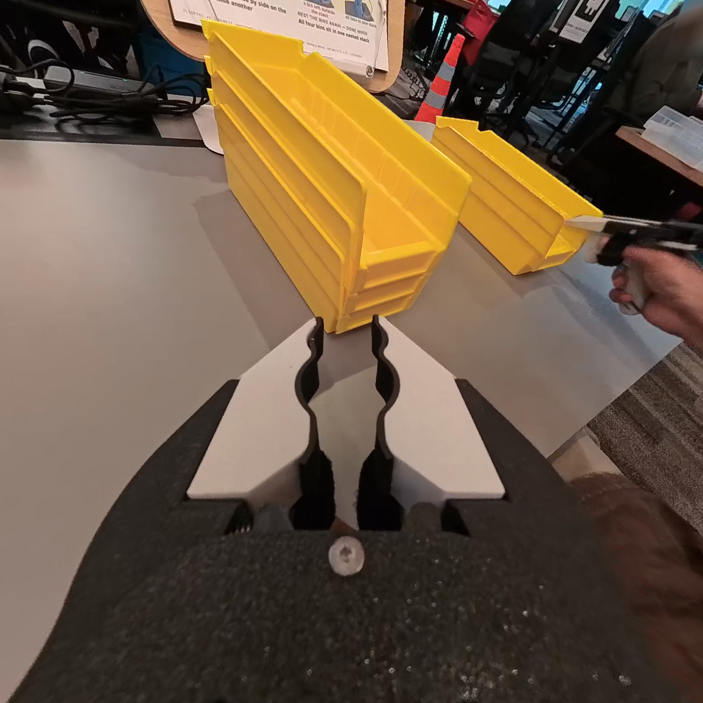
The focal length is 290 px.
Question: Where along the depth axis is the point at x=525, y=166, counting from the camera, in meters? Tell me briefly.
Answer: Along the camera's viewing axis, the point at x=525, y=166 is 0.479 meters out.

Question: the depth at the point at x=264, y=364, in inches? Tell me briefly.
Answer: Measured from the camera, the point at x=264, y=364 is 4.0 inches away.

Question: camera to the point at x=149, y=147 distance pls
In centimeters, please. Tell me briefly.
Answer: The point at x=149, y=147 sits 40.2 centimeters from the camera.

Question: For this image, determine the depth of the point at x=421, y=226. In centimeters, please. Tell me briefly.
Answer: The point at x=421, y=226 has a depth from the camera of 26.5 centimeters.

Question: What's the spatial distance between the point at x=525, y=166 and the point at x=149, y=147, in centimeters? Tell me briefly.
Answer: As the crow flies, the point at x=525, y=166 to the point at x=149, y=147 is 56.3 centimeters.

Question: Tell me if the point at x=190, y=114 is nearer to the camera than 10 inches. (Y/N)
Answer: N.

